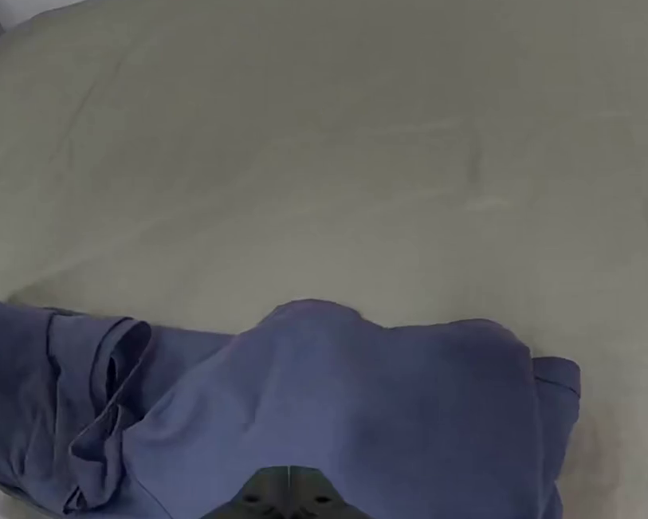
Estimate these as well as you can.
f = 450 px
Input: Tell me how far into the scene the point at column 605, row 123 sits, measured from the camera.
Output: 14.0 in.
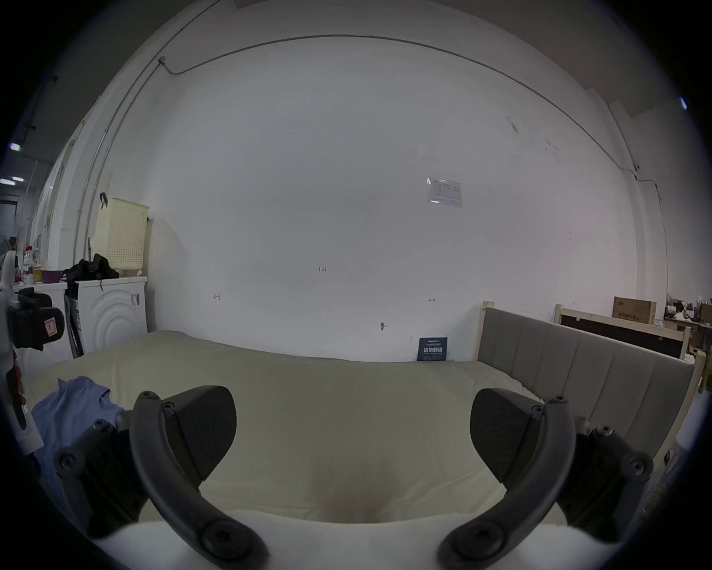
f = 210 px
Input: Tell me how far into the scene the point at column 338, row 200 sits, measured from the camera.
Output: 42.8 in.
